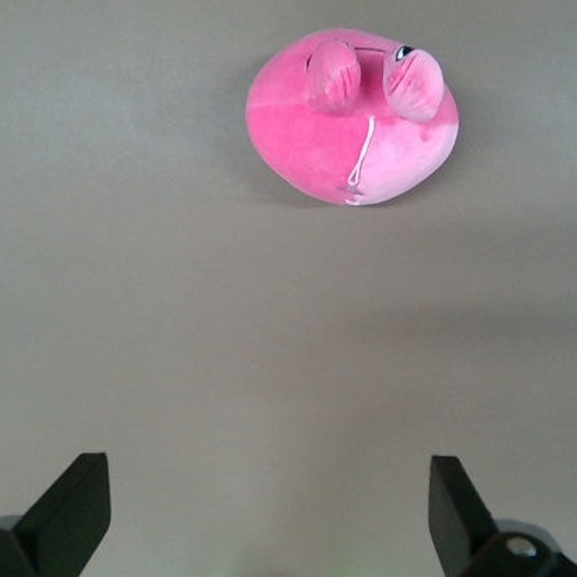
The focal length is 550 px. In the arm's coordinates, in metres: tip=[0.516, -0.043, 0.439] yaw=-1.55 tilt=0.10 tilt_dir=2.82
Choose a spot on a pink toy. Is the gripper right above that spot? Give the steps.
Pink toy: at (350, 108)
Going straight down, the gripper lands at: (307, 267)
Error right in the image ≈ 0.040 m
Error up in the image ≈ 0.148 m
Image right, in the arm's axes = (cos(yaw), sin(yaw)) = (cos(-1.55), sin(-1.55)) = (0.021, -1.000)
Image up, in the arm's axes = (-sin(yaw), cos(yaw)) = (1.000, 0.021)
Move = error right · image right + error up · image up = 0.040 · (0.021, -1.000) + 0.148 · (1.000, 0.021) = (0.149, -0.037) m
Goal = tip + move = (0.516, -0.043) + (0.149, -0.037) = (0.665, -0.080) m
Distance to move = √(0.149² + (-0.037)²) = 0.154 m
Lined up (within 0.02 m)? 0.154 ≥ 0.02, so no
